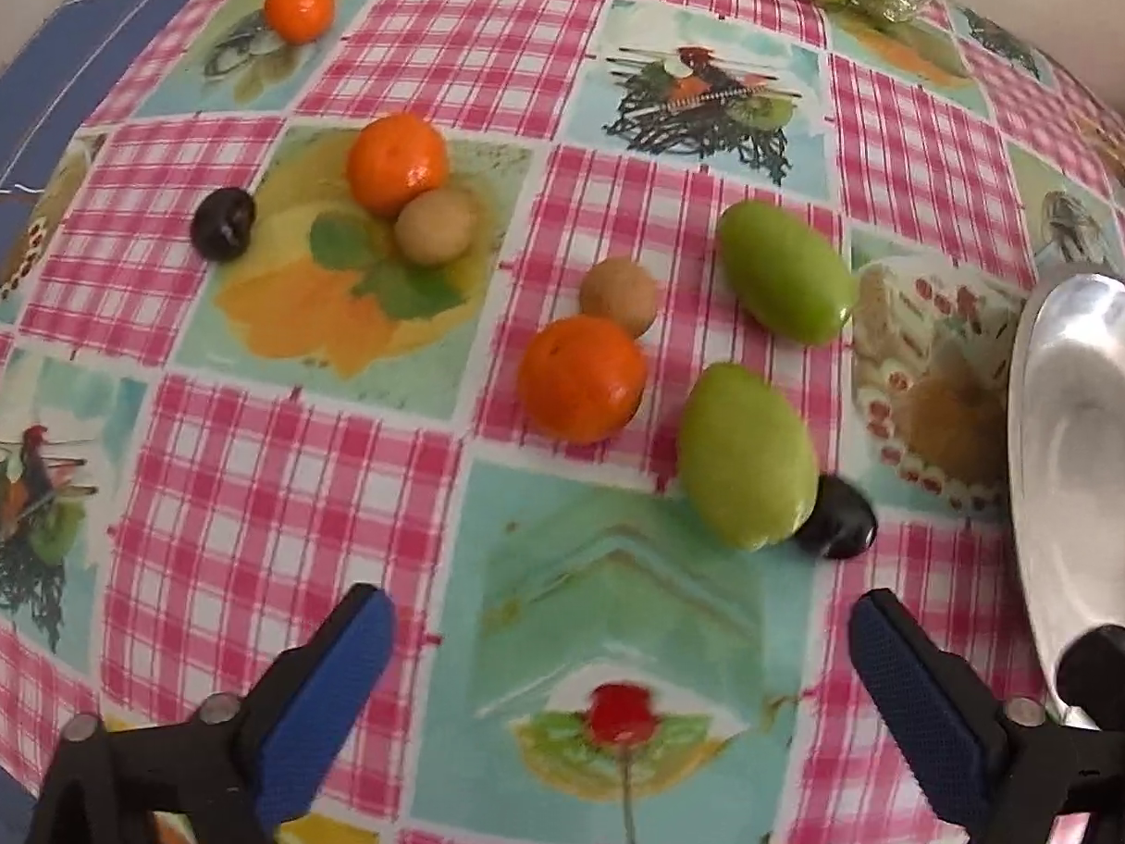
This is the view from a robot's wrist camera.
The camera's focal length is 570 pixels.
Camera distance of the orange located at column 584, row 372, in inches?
approximately 5.9 inches
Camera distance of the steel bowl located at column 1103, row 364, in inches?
approximately 8.7 inches
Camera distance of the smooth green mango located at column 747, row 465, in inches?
approximately 5.8 inches
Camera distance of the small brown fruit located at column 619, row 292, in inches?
approximately 6.7 inches
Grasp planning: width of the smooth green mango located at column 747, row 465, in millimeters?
approximately 38 millimeters
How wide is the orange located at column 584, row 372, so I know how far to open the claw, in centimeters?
approximately 3.4 centimeters
